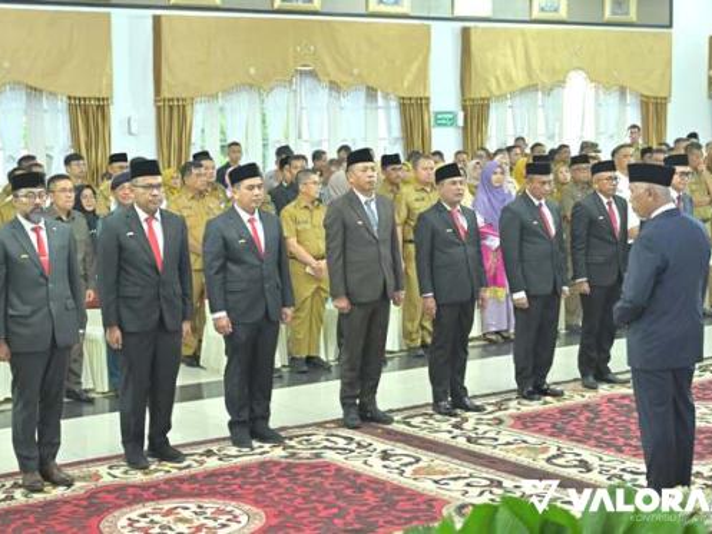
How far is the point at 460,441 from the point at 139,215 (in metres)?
2.39

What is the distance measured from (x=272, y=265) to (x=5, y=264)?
5.76ft

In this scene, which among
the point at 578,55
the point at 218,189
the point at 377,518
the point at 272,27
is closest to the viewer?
the point at 377,518

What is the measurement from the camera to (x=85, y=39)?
14156 millimetres

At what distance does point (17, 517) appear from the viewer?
6474mm

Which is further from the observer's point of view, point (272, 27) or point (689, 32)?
point (689, 32)

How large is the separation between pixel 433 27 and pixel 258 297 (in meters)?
10.1

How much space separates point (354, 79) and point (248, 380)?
886 centimetres

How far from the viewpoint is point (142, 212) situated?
7.65 metres

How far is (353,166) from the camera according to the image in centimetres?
849

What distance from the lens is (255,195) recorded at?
8.02 meters

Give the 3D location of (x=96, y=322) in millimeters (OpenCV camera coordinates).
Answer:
(-1999, 431, 10020)

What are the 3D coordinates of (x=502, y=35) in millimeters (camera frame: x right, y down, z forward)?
(1999, -3175, 17857)

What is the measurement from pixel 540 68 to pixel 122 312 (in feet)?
39.1

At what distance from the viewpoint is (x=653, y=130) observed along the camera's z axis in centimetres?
2006

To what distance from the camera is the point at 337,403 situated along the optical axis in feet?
30.7

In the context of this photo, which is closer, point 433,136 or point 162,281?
point 162,281

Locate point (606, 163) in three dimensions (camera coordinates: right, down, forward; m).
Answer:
(1.89, -0.78, 9.86)

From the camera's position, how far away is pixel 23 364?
7.03 metres

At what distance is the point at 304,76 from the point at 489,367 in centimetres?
655

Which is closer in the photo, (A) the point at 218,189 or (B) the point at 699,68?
(A) the point at 218,189

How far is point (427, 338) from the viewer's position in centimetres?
1164

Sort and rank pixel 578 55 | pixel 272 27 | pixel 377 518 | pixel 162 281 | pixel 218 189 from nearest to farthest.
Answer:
pixel 377 518, pixel 162 281, pixel 218 189, pixel 272 27, pixel 578 55
